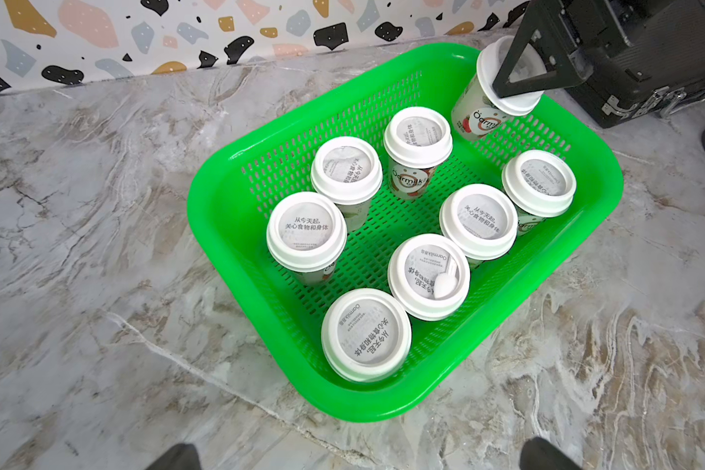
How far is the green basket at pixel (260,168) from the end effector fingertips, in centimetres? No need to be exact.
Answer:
29 cm
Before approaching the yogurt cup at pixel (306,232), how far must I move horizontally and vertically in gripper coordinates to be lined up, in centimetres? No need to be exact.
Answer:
left: 5 cm, down: 2 cm
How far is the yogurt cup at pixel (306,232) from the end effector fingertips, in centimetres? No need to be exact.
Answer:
22 cm
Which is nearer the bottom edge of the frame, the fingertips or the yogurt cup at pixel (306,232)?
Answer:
the fingertips
